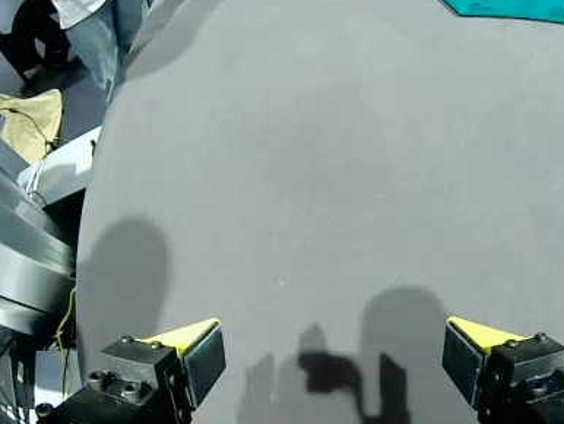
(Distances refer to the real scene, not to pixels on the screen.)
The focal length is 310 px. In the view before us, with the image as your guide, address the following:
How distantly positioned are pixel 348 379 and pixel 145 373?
0.194m

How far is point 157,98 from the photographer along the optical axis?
42.1 cm

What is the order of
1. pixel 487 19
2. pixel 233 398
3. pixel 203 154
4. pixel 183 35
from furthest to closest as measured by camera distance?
pixel 183 35 → pixel 487 19 → pixel 203 154 → pixel 233 398

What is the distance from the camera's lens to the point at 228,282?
27.4 centimetres

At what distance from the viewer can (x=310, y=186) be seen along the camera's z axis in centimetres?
29.9

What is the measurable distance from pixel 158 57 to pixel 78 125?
76.6 centimetres

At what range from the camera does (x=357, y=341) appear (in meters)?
0.228

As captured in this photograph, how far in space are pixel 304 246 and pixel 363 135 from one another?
135mm

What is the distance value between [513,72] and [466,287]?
32.7cm

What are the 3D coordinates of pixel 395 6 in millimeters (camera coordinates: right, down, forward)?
(179, -357, 423)

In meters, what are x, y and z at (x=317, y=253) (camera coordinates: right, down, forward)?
(0.031, 0.036, 0.268)

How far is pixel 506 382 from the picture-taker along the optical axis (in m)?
0.057

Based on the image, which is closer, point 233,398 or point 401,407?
point 401,407

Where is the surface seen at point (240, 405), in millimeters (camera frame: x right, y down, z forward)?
(-41, 161, 223)

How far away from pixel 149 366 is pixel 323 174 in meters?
0.257

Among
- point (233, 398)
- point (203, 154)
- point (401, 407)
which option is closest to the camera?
point (401, 407)

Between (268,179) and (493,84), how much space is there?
31.5cm

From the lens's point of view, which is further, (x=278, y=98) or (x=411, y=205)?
(x=278, y=98)

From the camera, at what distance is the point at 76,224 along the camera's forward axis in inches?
26.94

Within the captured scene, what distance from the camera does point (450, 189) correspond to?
26.5cm

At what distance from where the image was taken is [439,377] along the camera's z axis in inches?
7.79

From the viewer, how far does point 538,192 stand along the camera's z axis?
239mm
